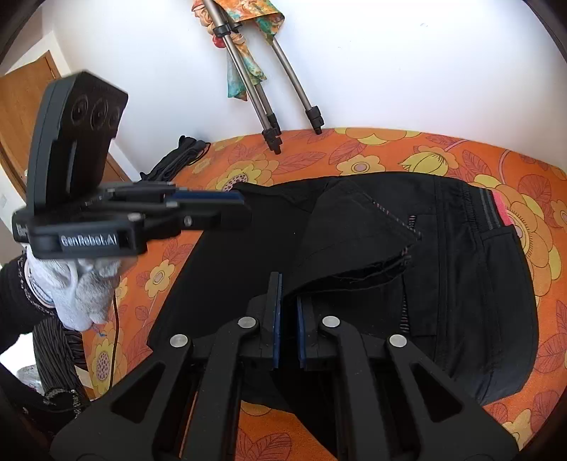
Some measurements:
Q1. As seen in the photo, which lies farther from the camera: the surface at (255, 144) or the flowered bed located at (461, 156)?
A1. surface at (255, 144)

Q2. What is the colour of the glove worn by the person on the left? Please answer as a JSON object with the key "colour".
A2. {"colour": "white"}

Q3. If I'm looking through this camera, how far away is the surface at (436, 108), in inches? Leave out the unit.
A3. 9.4

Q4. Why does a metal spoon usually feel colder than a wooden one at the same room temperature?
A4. Metal conducts heat away from the hand more quickly than wood does.

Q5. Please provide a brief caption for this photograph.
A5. Dark clothing laid out before a robotic gripper

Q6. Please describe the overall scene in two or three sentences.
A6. Dark garments are spread out on a surface covered with patterned fabric, beside a pale wall. Black mechanical parts extend into the foreground, and a gloved hand is beside a device on the left. Metallic legs with black ends, draped with a patterned cloth, appear at the top.

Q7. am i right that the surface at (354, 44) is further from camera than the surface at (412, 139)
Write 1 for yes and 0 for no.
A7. 0

